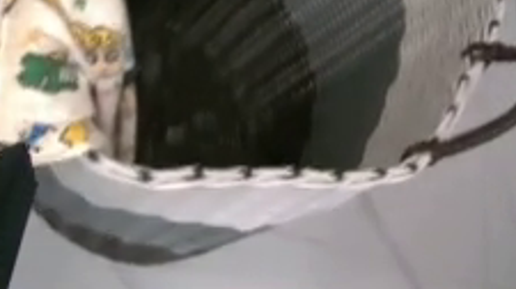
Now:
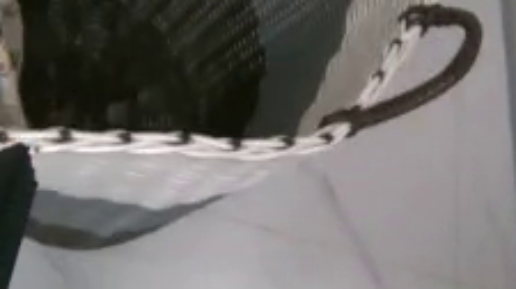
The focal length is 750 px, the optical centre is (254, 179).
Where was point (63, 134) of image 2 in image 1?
[196, 172]
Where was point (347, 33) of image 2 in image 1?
[402, 63]
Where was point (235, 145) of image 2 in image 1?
[337, 177]
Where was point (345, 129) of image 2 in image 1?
[426, 159]
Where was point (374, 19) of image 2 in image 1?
[431, 51]
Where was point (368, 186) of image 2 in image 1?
[404, 199]
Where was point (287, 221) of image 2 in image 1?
[332, 233]
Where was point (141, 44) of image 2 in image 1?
[193, 69]
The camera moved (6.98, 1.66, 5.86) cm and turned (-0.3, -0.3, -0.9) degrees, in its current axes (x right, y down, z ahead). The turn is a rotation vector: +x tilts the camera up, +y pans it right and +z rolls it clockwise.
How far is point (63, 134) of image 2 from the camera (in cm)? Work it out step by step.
Match in image 1: (196, 172)
Lens distortion: small
Corrected for the turn = (196, 172) rotated by (0.3, 0.3, 0.9) degrees = (200, 167)
Disparity in x = 200 - 63 = 137 px
Pixels from centre = 200 - 254 = -54 px
Depth = (focal length * move right - pixels from centre * move ahead) / disparity = (750 * 6.98 - (-54) * 5.86) / 137 = (5235 - (-316.44)) / 137 = 5551.44 / 137 = 40.5 cm
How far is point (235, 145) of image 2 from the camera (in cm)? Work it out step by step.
Match in image 1: (337, 177)
Lens distortion: small
Corrected for the turn = (337, 177) rotated by (0.3, 0.3, 0.9) degrees = (341, 174)
Disparity in x = 341 - 235 = 106 px
Pixels from centre = 341 - 254 = 87 px
Depth = (focal length * move right - pixels from centre * move ahead) / disparity = (750 * 6.98 - 87 * 5.86) / 106 = (5235 - 509.82) / 106 = 4725.18 / 106 = 44.6 cm
